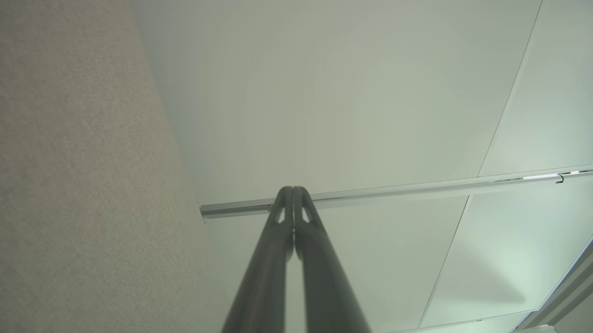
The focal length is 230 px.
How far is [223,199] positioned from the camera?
771 millimetres

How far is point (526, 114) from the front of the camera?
71.0cm

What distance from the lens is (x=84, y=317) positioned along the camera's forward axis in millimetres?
166

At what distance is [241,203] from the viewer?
79.1 cm

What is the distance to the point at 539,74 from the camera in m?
0.642

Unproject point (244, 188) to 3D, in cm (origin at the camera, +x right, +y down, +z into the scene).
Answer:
(-17.5, 4.1, 76.0)

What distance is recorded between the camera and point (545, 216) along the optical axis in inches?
38.65

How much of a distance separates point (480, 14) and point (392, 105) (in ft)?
1.012

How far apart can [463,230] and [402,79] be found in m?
0.748

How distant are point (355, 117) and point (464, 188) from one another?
53.6 cm

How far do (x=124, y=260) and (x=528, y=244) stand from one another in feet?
5.241

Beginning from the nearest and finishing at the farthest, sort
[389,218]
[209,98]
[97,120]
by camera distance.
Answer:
1. [97,120]
2. [209,98]
3. [389,218]

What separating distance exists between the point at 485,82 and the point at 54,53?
3.010ft

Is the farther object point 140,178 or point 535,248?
point 535,248

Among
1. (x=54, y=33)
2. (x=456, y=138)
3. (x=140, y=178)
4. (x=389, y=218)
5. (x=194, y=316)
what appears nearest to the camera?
(x=54, y=33)

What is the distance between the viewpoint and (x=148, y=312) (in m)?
0.241

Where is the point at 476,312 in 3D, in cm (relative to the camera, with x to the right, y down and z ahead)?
(101.2, 77.1, 121.9)

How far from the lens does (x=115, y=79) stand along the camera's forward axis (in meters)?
0.242

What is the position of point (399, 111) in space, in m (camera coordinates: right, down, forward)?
(0.313, -0.198, 0.681)

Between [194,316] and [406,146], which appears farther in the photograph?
[406,146]

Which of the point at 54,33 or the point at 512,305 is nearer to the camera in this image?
the point at 54,33

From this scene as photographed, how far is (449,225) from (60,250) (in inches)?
45.63

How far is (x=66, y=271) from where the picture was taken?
159 millimetres
